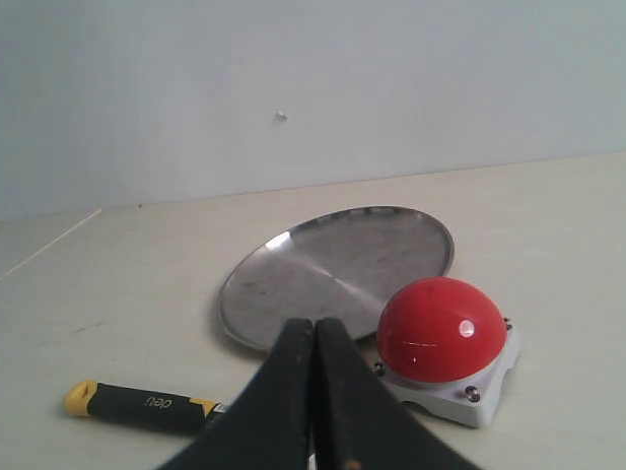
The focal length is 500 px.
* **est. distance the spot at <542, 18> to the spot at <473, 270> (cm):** 29.1
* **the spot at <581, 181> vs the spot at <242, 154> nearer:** spot at <581, 181>
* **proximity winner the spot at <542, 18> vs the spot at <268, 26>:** spot at <542, 18>
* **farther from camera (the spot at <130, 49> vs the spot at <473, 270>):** spot at <130, 49>
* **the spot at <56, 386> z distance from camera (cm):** 53.5
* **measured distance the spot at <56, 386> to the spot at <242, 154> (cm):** 43.7
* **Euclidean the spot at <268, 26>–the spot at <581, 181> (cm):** 43.9
